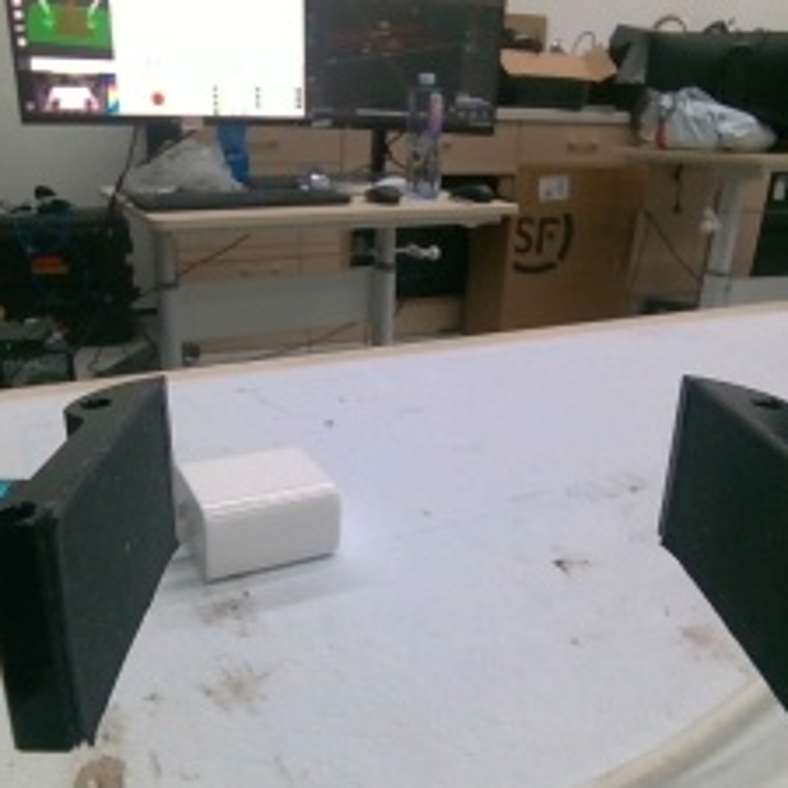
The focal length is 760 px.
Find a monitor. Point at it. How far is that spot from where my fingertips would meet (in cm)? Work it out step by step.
Where the fingertips would meet: at (423, 462), depth ≈ 11.2 cm
Monitor: at (120, 61), depth ≈ 155.7 cm
Ahead = object depth - fingertip depth = 155.7 - 11.2 = 144.5 cm
Right of the fingertips ≈ -48.5 cm
Down from the fingertips ≈ -74.0 cm
Straight-line distance = sqrt(ahead^2 + right^2 + down^2) = sqrt(144.5^2 + (-48.5)^2 + (-74.0)^2) = 169.4 cm
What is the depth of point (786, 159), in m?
2.369
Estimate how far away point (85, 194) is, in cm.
299.6
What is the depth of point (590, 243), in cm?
280.7
